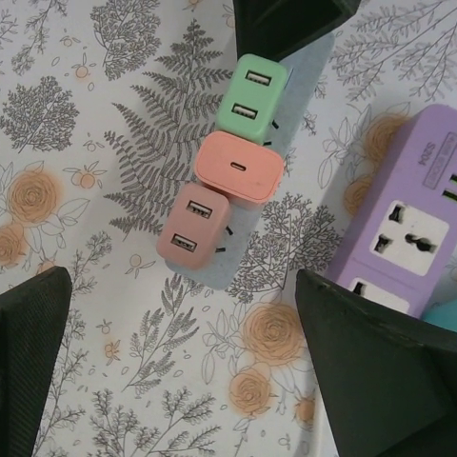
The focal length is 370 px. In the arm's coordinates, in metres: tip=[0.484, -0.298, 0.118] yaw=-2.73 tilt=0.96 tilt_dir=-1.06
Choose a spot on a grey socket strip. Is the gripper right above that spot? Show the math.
Grey socket strip: at (208, 276)
Going straight down, the gripper lands at: (192, 273)
Gap right in the image ≈ 0.005 m
Gap up in the image ≈ -0.004 m
Image right, in the arm's axes = (cos(yaw), sin(yaw)) = (cos(-2.73), sin(-2.73)) = (-0.916, -0.400)
Image up, in the arm's axes = (-sin(yaw), cos(yaw)) = (0.400, -0.916)
Move = gap right × image right + gap up × image up = 0.005 × (-0.916, -0.400) + (-0.004) × (0.400, -0.916) = (-0.006, 0.002) m
Target = tip + move = (0.484, -0.298) + (-0.006, 0.002) = (0.478, -0.296) m
Length of the move = √((-0.006)² + 0.002²) = 0.006 m
Lined up (within 0.02 m)? 0.006 < 0.02, so yes
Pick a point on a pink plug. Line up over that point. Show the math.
Pink plug: at (194, 224)
Going straight down, the gripper lands at: (192, 273)
Gap right in the image ≈ 0.001 m
Gap up in the image ≈ 0.023 m
Image right, in the arm's axes = (cos(yaw), sin(yaw)) = (cos(-2.73), sin(-2.73)) = (-0.916, -0.400)
Image up, in the arm's axes = (-sin(yaw), cos(yaw)) = (0.400, -0.916)
Move = gap right × image right + gap up × image up = 0.001 × (-0.916, -0.400) + 0.023 × (0.400, -0.916) = (0.008, -0.021) m
Target = tip + move = (0.484, -0.298) + (0.008, -0.021) = (0.492, -0.319) m
Length of the move = √(0.008² + (-0.021)²) = 0.022 m
Lined up to begin with (within 0.02 m)? 0.022 ≥ 0.02, so no
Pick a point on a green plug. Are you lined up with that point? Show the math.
Green plug: at (251, 99)
Going straight down, the gripper lands at: (192, 273)
Gap right in the image ≈ 0.030 m
Gap up in the image ≈ 0.085 m
Image right, in the arm's axes = (cos(yaw), sin(yaw)) = (cos(-2.73), sin(-2.73)) = (-0.916, -0.400)
Image up, in the arm's axes = (-sin(yaw), cos(yaw)) = (0.400, -0.916)
Move = gap right × image right + gap up × image up = 0.030 × (-0.916, -0.400) + 0.085 × (0.400, -0.916) = (0.007, -0.090) m
Target = tip + move = (0.484, -0.298) + (0.007, -0.090) = (0.491, -0.388) m
Length of the move = √(0.007² + (-0.090)²) = 0.090 m
Lined up (within 0.02 m)? 0.090 ≥ 0.02, so no
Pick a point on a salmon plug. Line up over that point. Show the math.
Salmon plug: at (239, 167)
Going straight down, the gripper lands at: (192, 273)
Gap right in the image ≈ 0.023 m
Gap up in the image ≈ 0.053 m
Image right, in the arm's axes = (cos(yaw), sin(yaw)) = (cos(-2.73), sin(-2.73)) = (-0.916, -0.400)
Image up, in the arm's axes = (-sin(yaw), cos(yaw)) = (0.400, -0.916)
Move = gap right × image right + gap up × image up = 0.023 × (-0.916, -0.400) + 0.053 × (0.400, -0.916) = (0.000, -0.058) m
Target = tip + move = (0.484, -0.298) + (0.000, -0.058) = (0.484, -0.356) m
Length of the move = √(0.000² + (-0.058)²) = 0.058 m
Lined up to begin with (within 0.02 m)? 0.058 ≥ 0.02, so no
